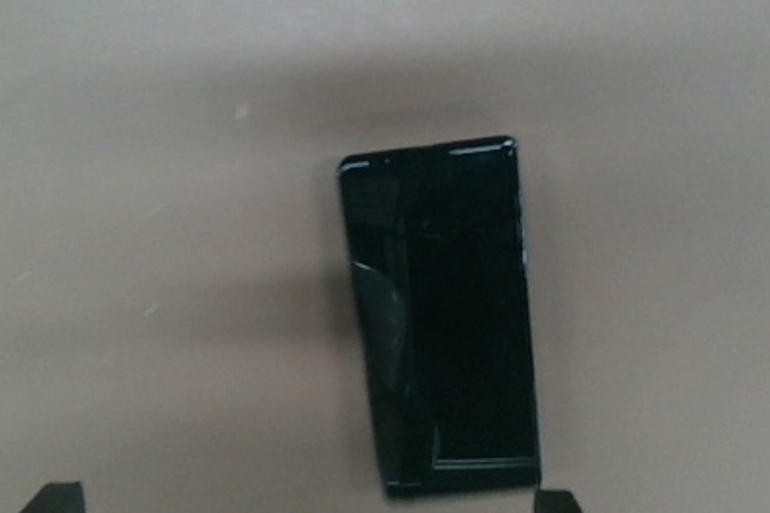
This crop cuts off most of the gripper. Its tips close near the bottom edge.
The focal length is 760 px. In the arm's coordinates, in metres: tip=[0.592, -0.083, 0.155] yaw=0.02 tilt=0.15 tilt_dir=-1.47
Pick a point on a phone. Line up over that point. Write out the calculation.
Phone: pixel (442, 315)
Where the gripper would land: (331, 272)
Error right in the picture ≈ 0.046 m
Error up in the picture ≈ -0.017 m
Picture right, in the arm's axes = (cos(yaw), sin(yaw)) = (cos(0.02), sin(0.02)) = (1.000, 0.020)
Picture up, in the arm's axes = (-sin(yaw), cos(yaw)) = (-0.020, 1.000)
Move = error right · picture right + error up · picture up = 0.046 · (1.000, 0.020) + (-0.017) · (-0.020, 1.000) = (0.046, -0.016) m
New position = tip + move = (0.592, -0.083) + (0.046, -0.016) = (0.638, -0.099) m
Length of the move = √(0.046² + (-0.016)²) = 0.049 m
Lined up before moving (within 0.02 m)? 0.049 ≥ 0.02, so no
